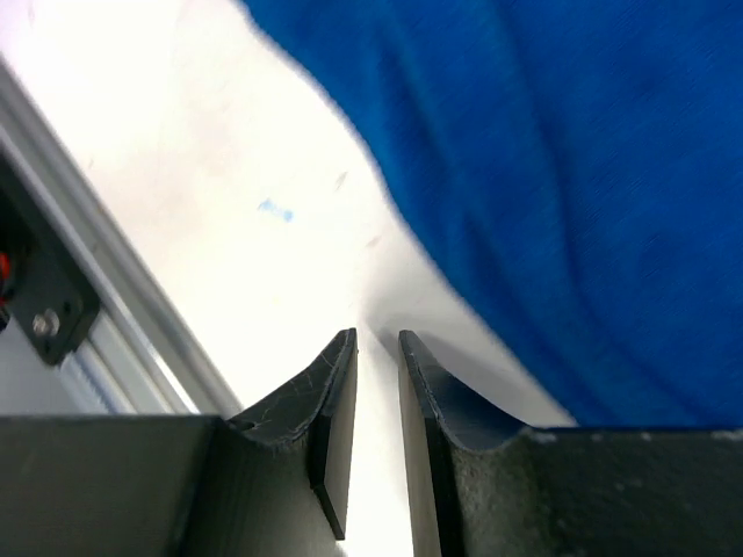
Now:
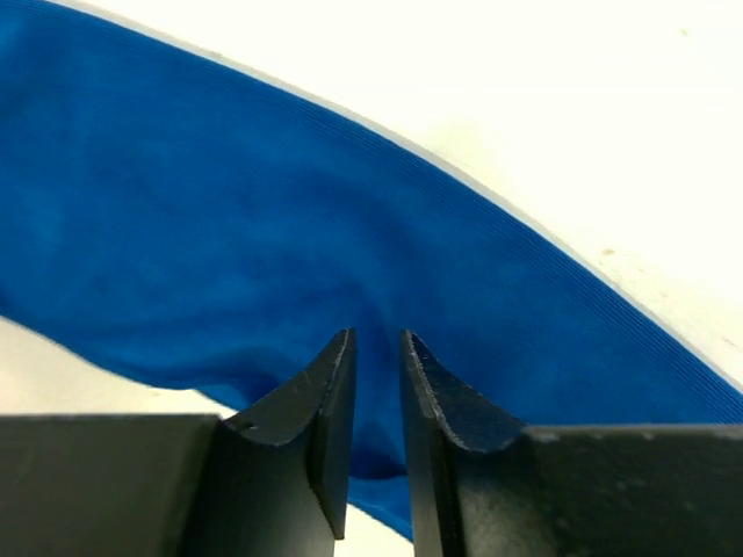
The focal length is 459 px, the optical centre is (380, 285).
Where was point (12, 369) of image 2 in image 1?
[197, 75]
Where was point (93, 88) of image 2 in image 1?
out of view
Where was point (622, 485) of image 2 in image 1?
on the gripper
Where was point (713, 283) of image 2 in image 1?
out of view
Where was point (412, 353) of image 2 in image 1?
on the gripper
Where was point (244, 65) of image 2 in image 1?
out of view
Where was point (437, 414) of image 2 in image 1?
on the gripper
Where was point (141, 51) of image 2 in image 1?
out of view
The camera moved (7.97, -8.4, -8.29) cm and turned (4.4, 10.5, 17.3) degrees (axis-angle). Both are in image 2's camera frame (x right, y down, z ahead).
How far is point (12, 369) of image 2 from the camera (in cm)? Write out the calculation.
In image 1: (197, 75)
Lens distortion: small
With the camera's turn undone = (197, 75) rotated by (-4.4, -10.5, -17.3) degrees = (43, 177)
Disparity in y = 177 − 369 = -192 px
Pixels from centre = 177 − 285 = -108 px
Depth = (focal length × move down − pixels from centre × move ahead) ÷ disparity = (459 × (-8.4) − (-108) × (-8.29)) ÷ (-192) = (-3855.6 − 895.32) ÷ (-192) = -4750.92 ÷ (-192) = 24.7 cm
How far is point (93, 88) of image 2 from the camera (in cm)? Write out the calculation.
In image 1: out of view, so can't triangulate
Depth by eye ≈ 18.7 cm
